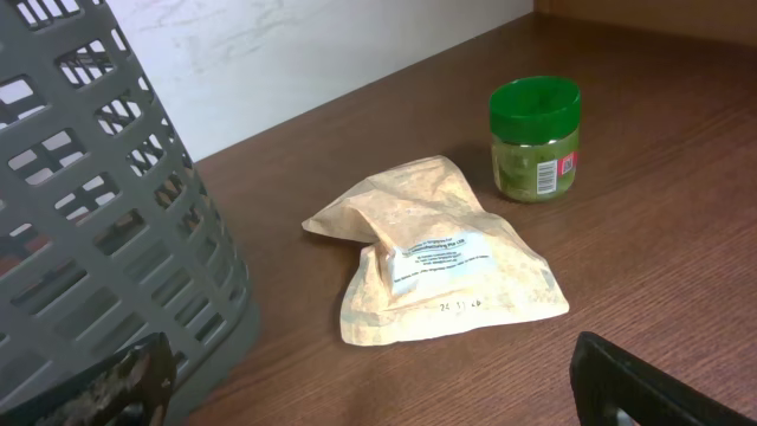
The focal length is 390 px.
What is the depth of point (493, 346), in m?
0.245
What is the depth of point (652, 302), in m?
0.238
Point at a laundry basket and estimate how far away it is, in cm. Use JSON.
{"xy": [122, 265], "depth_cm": 19.5}
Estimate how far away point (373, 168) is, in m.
0.438
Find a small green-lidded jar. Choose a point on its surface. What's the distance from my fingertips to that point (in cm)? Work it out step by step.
Where the fingertips would meet: at (374, 352), depth ≈ 9.5 cm
Small green-lidded jar: at (535, 104), depth ≈ 29.9 cm
Ahead = object depth - fingertip depth = 29.9 - 9.5 = 20.4 cm
Right of the fingertips ≈ 12.5 cm
Down from the fingertips ≈ -11.9 cm
Straight-line distance = √(ahead² + right² + down²) = √(20.4² + 12.5² + (-11.9)²) = 26.7 cm
